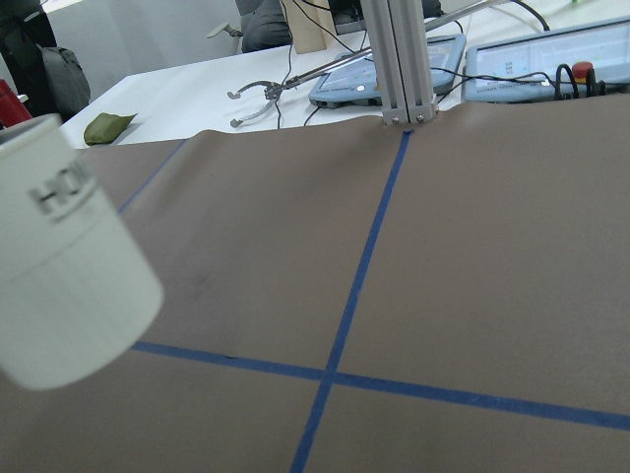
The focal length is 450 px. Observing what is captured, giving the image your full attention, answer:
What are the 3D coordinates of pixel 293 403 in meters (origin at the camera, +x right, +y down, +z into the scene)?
(-0.017, 0.129, 0.348)

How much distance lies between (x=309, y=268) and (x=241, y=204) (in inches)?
6.67

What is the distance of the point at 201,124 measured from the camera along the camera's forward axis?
108.8 centimetres

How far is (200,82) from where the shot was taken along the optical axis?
4.373ft

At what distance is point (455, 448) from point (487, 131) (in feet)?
1.252

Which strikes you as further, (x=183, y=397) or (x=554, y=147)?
(x=554, y=147)

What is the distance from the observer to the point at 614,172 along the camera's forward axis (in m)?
0.433

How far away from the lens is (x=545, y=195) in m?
0.438

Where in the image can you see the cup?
(60, 286)

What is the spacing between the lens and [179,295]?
0.483 meters

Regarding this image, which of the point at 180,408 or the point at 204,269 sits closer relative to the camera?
the point at 180,408

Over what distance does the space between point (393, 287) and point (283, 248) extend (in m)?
0.137

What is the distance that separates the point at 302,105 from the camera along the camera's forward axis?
39.42 inches

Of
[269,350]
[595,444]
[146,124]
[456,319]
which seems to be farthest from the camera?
[146,124]

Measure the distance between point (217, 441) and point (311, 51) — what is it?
3.670ft

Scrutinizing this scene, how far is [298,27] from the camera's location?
120.9cm

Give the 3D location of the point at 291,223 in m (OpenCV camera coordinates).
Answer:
(-0.028, -0.014, 0.522)

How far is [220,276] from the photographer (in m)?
0.488
